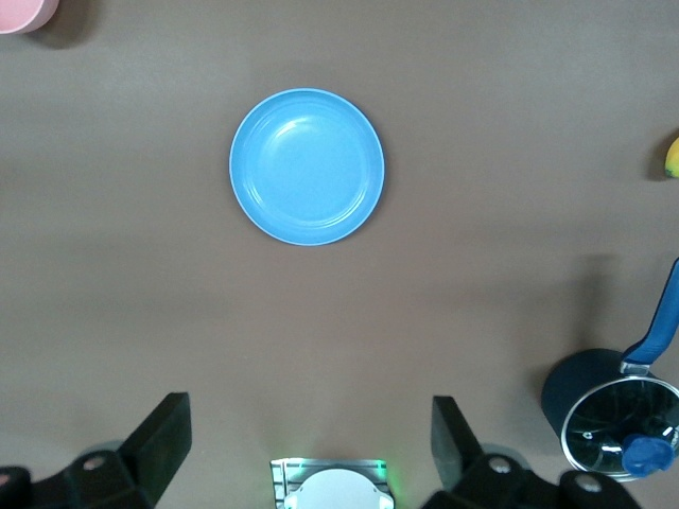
Determine the axial distance between the fingertips and the blue plate at pixel (308, 158). About 39.2 cm.
In the wrist camera image, does the gripper need to move up or down to point straight at the blue plate at pixel (308, 158)? Up.
How far is the blue plate at pixel (308, 158) laterally from where the fingertips are? Left 3.0 cm.
